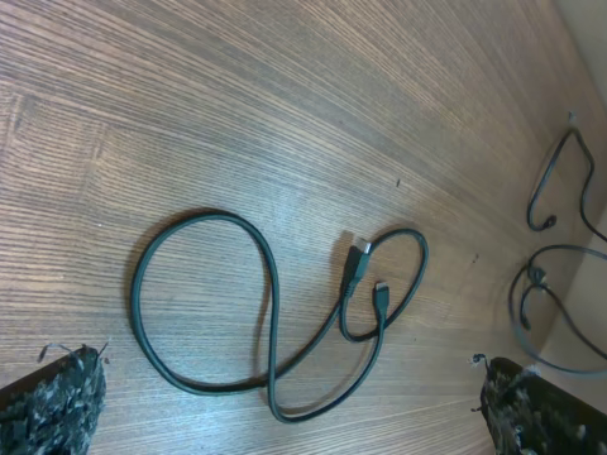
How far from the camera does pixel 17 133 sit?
181 mm

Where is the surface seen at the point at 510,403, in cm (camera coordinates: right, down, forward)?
(4.3, 3.7, 8.5)

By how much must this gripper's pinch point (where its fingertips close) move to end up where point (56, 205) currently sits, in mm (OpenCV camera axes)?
(-120, -45, 104)

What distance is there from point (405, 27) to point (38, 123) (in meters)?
0.26

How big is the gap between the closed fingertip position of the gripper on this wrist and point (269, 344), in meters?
0.23

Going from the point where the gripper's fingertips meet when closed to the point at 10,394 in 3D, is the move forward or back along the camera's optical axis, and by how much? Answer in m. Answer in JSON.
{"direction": "back", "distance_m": 0.028}

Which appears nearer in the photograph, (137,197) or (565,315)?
(137,197)

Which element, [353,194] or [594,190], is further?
[594,190]

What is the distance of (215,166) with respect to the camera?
24.7 cm

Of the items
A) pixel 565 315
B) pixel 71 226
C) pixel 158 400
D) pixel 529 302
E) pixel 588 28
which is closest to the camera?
pixel 71 226

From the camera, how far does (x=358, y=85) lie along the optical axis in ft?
0.98

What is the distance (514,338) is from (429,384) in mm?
250

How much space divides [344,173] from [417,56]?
11.5 cm

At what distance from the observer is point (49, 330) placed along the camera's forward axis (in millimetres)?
215

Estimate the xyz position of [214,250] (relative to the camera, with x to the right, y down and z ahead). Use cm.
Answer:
(-5.8, 1.5, 26.5)

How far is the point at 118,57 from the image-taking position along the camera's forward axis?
7.75 inches

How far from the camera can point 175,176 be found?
0.767 ft

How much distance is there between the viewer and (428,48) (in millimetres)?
336

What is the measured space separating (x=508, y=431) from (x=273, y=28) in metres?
0.23

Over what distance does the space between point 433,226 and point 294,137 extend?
8.33 inches

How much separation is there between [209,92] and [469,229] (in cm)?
35.6

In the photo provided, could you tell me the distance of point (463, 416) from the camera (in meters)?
0.66

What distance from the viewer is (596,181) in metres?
0.71

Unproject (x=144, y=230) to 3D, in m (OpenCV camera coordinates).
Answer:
(-0.090, 0.002, 0.232)

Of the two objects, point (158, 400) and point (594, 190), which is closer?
point (158, 400)

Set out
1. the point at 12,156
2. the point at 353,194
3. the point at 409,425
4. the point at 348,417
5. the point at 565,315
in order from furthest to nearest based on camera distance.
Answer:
1. the point at 565,315
2. the point at 409,425
3. the point at 348,417
4. the point at 353,194
5. the point at 12,156

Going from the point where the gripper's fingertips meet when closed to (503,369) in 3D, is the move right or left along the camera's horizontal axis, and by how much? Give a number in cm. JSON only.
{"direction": "right", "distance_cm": 4.5}
